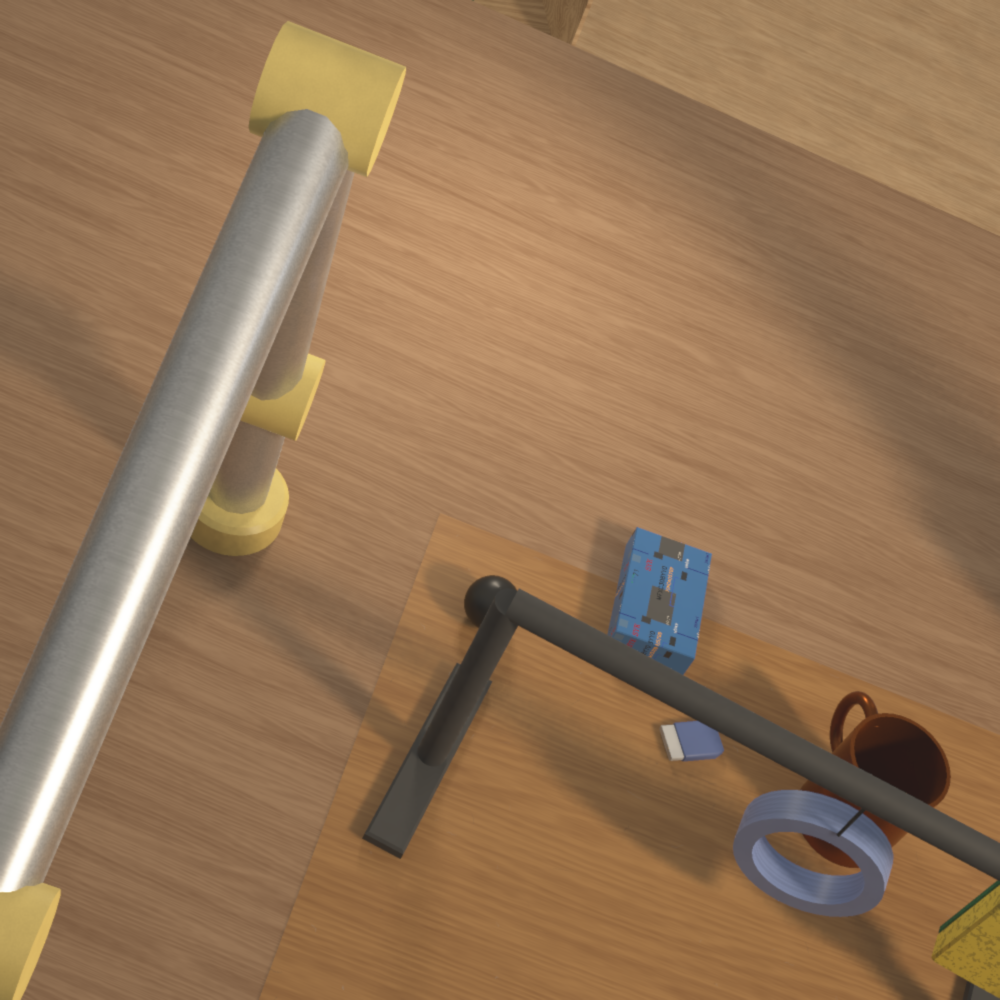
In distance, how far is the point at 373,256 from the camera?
1.508 m

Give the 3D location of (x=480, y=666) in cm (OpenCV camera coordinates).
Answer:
(-1.3, 10.7, 110.3)

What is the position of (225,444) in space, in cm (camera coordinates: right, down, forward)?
(-13.5, -2.7, 84.1)

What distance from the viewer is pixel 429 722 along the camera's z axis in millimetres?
1230

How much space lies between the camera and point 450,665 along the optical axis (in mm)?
1278

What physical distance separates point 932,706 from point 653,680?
1.398ft

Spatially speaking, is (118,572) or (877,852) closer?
(118,572)

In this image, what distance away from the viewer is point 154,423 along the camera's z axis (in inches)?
32.42

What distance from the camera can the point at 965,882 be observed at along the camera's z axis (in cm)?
129.3

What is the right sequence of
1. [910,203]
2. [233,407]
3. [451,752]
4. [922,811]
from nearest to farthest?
[233,407] → [922,811] → [451,752] → [910,203]

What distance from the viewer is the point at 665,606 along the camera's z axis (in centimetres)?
133.3

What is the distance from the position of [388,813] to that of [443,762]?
0.059 m

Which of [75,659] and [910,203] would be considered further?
[910,203]

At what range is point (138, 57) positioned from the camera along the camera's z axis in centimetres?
157.4

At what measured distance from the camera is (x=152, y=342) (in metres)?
1.380

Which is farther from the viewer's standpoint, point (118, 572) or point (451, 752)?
point (451, 752)

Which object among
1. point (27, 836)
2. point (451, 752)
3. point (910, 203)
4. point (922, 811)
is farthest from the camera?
point (910, 203)

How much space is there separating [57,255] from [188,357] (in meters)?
0.626

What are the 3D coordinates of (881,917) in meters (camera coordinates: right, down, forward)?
(0.279, 0.305, 1.254)

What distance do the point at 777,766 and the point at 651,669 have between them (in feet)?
0.984

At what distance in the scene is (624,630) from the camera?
1308 millimetres

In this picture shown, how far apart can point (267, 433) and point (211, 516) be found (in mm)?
100

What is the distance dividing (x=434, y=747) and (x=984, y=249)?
0.898 m
